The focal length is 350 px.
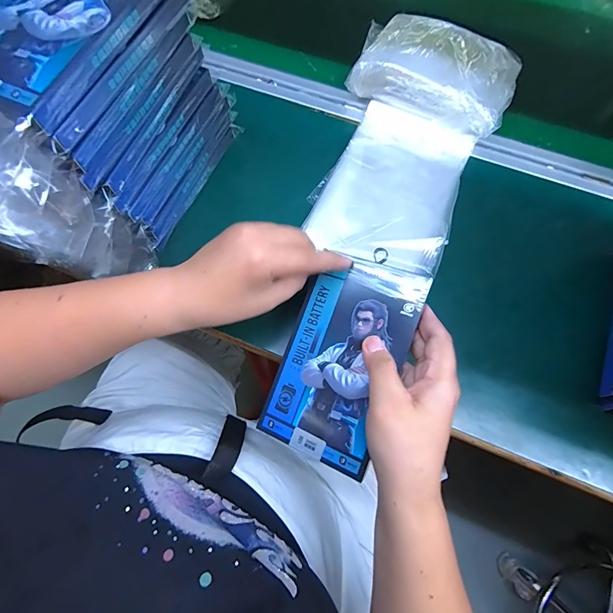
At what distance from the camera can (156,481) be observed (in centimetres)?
20.8

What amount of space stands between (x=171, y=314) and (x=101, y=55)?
0.177m

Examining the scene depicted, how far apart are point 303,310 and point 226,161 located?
21.7cm

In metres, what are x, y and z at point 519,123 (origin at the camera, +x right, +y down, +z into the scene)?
(0.251, -0.217, 0.412)

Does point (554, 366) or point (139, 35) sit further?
point (554, 366)

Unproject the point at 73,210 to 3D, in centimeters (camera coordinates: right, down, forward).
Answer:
(-17.8, -7.4, 27.3)

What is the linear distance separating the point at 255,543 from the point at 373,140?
1.276 feet

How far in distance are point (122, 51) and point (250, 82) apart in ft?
0.780

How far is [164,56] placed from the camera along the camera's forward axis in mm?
287

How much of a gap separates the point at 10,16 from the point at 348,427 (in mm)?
372

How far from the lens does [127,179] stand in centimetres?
29.4

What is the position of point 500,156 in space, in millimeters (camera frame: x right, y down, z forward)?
(222, -173, 401)

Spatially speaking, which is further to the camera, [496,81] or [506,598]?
[506,598]

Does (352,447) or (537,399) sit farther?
(537,399)

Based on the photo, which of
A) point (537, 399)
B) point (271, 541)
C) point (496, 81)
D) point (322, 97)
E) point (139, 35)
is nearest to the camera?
point (271, 541)

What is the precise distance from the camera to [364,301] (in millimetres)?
290

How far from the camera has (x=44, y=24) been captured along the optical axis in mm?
233

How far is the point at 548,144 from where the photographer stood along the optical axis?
408 mm

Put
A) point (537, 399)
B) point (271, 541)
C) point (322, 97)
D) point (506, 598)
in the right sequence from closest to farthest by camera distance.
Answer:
1. point (271, 541)
2. point (537, 399)
3. point (322, 97)
4. point (506, 598)

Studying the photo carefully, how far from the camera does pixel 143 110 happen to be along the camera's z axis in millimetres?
288

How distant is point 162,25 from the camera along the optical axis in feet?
0.890

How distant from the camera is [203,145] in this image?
36.9cm

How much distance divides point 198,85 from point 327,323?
0.847ft
